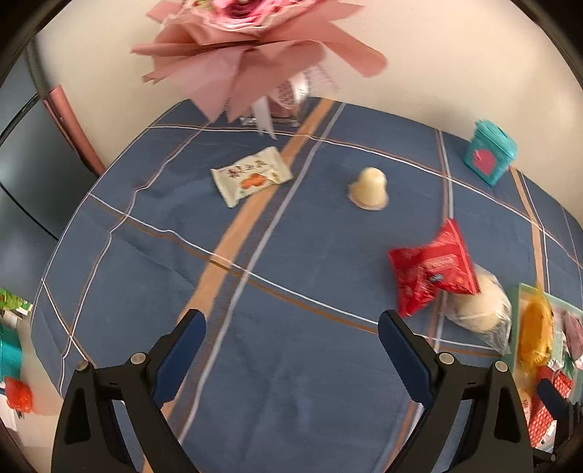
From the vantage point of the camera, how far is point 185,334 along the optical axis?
82 mm

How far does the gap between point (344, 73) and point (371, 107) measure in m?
0.087

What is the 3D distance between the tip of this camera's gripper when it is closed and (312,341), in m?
0.069

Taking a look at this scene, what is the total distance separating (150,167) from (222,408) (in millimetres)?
377

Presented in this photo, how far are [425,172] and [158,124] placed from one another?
0.564m

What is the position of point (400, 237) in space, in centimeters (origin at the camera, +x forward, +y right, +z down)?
(22.0, 11.8, -1.4)

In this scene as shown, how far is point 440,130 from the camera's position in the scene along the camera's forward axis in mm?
322

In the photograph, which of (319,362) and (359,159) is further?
(359,159)

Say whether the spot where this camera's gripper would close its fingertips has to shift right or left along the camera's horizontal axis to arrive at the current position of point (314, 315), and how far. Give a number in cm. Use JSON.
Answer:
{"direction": "right", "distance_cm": 2.2}

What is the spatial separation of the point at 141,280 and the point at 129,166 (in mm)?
277

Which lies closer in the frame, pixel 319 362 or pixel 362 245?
pixel 319 362

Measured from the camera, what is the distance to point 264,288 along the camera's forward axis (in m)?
0.206

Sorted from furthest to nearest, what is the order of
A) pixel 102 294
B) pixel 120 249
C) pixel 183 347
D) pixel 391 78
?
1. pixel 391 78
2. pixel 120 249
3. pixel 102 294
4. pixel 183 347

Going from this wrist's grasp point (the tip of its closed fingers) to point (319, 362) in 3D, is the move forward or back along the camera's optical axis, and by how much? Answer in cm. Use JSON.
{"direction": "forward", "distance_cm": 4.1}

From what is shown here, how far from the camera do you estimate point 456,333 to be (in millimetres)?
167

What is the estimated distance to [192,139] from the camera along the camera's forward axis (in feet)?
1.132

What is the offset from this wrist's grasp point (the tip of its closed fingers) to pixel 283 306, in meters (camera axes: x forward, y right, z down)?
(0.067, -0.006, 0.015)

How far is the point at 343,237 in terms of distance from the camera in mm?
226

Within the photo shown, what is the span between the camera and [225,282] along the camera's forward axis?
211 mm

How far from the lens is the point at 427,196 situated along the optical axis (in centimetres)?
24.1

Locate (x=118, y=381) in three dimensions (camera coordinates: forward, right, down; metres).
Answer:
(0.048, -0.056, 0.043)

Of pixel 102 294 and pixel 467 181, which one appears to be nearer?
pixel 102 294

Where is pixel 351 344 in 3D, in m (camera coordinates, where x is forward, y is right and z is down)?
(0.177, 0.052, 0.081)

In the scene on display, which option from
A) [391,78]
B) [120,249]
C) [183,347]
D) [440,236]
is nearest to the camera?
[183,347]

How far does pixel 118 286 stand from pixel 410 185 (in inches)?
15.37

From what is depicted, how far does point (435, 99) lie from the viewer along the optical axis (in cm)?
27.8

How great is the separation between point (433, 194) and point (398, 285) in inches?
5.62
